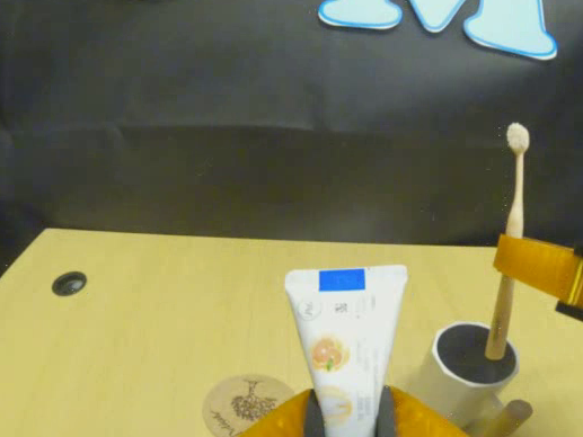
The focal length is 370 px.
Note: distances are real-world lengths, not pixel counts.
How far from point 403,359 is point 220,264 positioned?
0.319m

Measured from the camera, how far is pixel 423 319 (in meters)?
0.439

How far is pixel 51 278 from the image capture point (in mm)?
477

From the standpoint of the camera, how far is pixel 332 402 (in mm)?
106

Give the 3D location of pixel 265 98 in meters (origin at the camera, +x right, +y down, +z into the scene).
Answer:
(-0.047, -0.221, 0.559)

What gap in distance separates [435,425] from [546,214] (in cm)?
68.5

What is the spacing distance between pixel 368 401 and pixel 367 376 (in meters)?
0.011

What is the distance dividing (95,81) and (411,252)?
2.223ft

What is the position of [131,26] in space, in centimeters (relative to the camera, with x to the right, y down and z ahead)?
(-29.5, -38.2, 50.7)

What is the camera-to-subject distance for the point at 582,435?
22.9cm

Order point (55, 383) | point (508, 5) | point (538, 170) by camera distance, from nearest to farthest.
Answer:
point (55, 383) < point (508, 5) < point (538, 170)

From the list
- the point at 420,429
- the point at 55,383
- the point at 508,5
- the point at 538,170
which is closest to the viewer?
the point at 420,429

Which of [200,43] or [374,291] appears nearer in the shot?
[374,291]

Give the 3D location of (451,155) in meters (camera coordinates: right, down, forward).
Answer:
(0.273, -0.127, 0.573)

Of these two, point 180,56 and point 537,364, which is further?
point 180,56

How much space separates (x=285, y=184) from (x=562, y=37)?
0.604 m

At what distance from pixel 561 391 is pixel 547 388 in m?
0.021

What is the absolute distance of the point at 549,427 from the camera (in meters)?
0.252

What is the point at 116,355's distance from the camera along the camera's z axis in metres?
0.359

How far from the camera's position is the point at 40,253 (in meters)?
0.535

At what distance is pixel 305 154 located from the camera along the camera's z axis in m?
0.592

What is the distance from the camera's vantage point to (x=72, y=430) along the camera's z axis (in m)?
0.247

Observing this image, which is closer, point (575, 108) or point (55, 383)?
point (55, 383)
